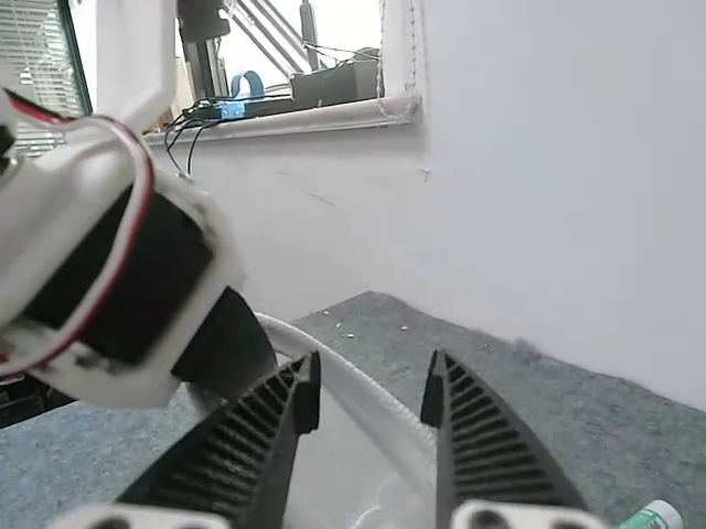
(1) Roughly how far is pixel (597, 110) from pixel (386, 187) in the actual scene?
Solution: 309 millimeters
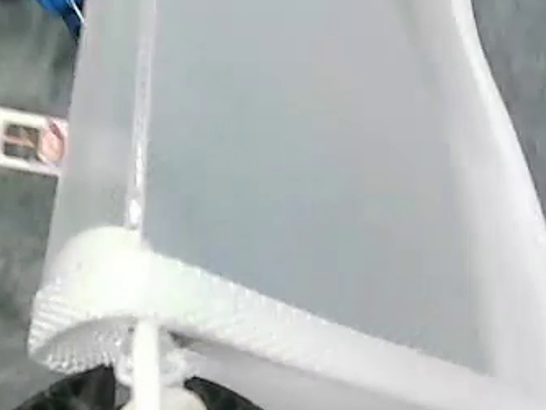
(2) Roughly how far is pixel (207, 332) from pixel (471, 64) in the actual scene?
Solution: 173 millimeters
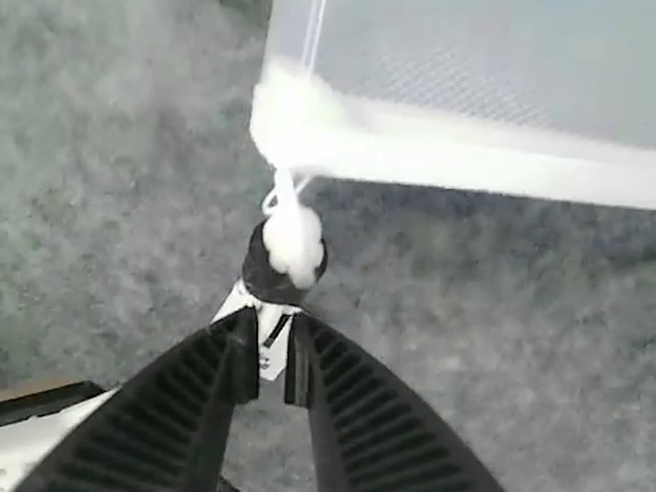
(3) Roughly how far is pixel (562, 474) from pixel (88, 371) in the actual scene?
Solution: 158 millimeters
